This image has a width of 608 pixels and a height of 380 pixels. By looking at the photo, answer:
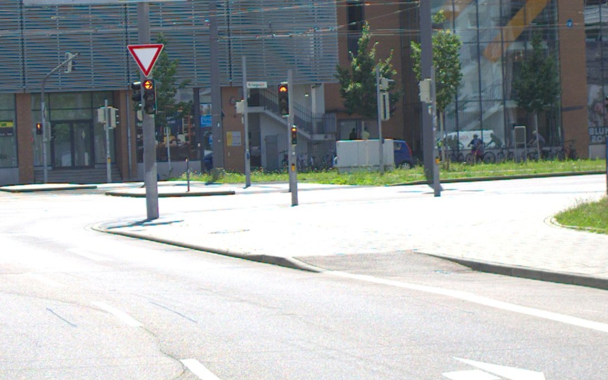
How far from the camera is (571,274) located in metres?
22.5

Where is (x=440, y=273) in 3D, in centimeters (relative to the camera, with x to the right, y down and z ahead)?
(175, 107, 2481)

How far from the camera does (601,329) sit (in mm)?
16372

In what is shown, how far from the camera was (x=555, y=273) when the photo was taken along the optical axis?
22.8m

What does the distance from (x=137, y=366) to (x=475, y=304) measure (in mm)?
6293

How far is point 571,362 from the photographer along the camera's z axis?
1392cm

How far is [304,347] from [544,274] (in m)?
8.37

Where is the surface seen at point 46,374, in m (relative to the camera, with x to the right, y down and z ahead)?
(-1.81, 1.29, 13.48)

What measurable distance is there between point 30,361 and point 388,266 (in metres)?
11.8

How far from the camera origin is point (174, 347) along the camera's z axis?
15407mm

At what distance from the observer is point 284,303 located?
19935mm

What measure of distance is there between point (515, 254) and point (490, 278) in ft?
7.32

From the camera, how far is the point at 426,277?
24.0 meters

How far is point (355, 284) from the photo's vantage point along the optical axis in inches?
895

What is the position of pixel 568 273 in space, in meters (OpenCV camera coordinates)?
(3.07, 0.96, 22.54)

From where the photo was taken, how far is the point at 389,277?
24160 millimetres

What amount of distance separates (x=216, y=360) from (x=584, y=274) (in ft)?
29.0
